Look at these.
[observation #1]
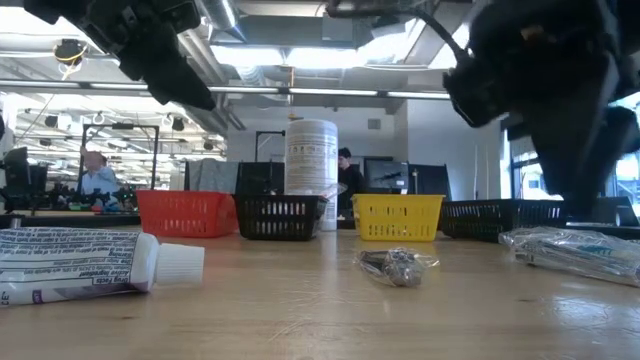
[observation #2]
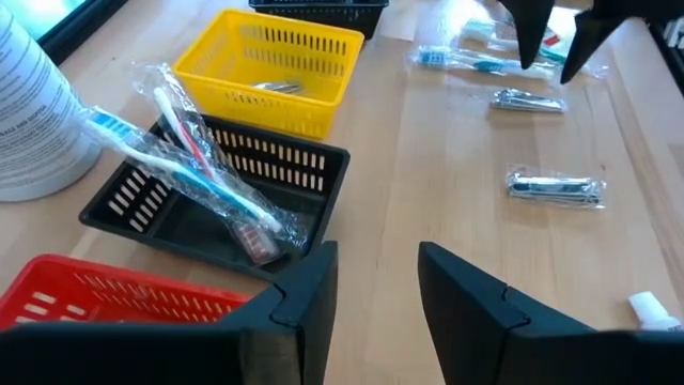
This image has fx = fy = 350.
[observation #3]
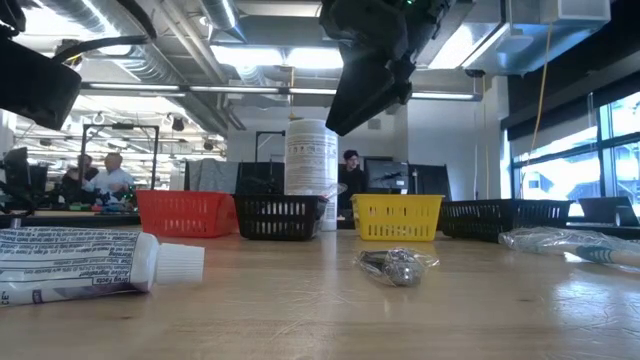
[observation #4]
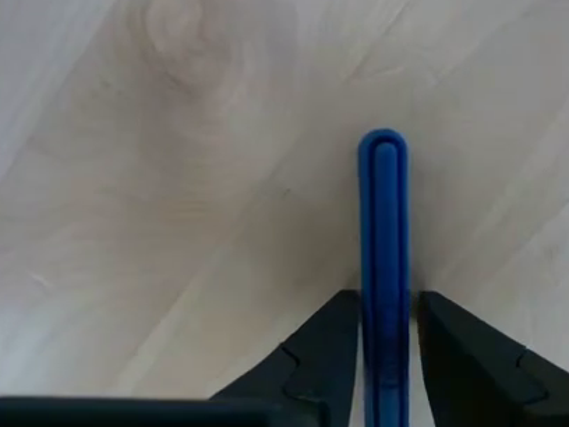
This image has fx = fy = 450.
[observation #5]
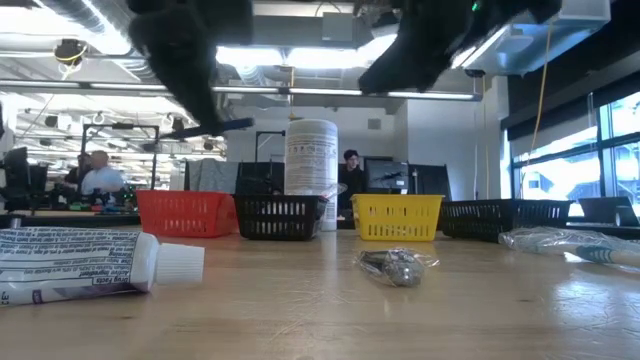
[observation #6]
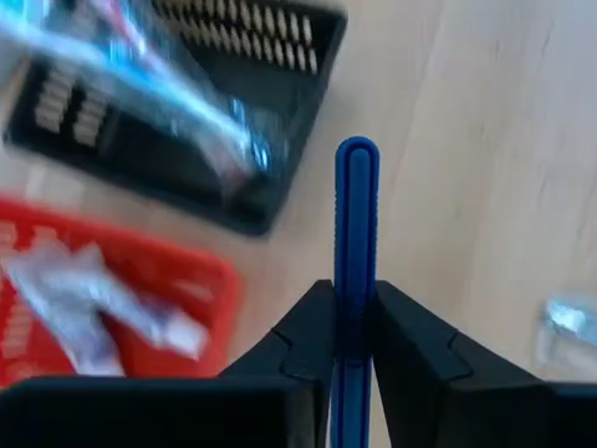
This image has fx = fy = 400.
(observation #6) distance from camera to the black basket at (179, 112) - 0.207 metres
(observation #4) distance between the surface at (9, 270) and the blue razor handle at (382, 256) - 0.089 metres
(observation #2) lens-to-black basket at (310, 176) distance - 0.287 metres
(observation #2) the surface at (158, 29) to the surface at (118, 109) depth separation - 0.078 metres
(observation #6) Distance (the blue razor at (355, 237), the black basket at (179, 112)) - 0.147 metres
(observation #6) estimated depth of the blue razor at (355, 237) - 0.095 metres
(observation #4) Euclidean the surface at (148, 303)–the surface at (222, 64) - 0.059 metres
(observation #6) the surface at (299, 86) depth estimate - 0.236 metres
